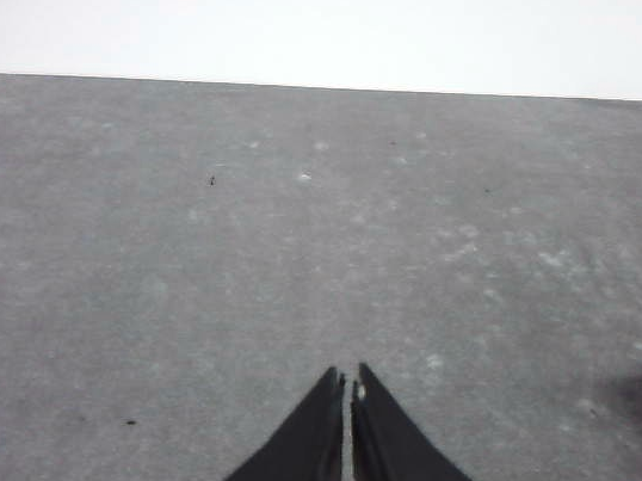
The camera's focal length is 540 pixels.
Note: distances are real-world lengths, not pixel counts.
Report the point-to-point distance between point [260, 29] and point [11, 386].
51.1 centimeters
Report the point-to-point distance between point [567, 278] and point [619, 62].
45.8 centimeters
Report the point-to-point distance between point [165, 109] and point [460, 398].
46.8 centimeters
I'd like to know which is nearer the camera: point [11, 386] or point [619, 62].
Point [11, 386]
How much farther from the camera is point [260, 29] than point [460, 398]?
38.8 centimeters
